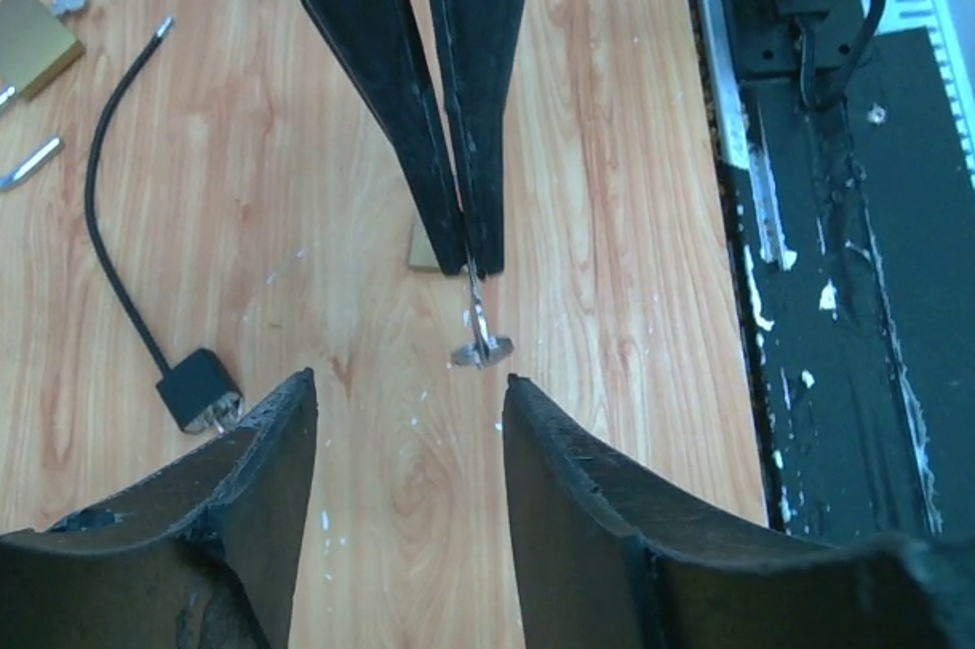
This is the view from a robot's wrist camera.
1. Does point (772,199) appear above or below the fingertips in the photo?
above
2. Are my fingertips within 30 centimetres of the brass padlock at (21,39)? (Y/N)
N
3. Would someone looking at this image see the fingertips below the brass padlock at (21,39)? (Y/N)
Y
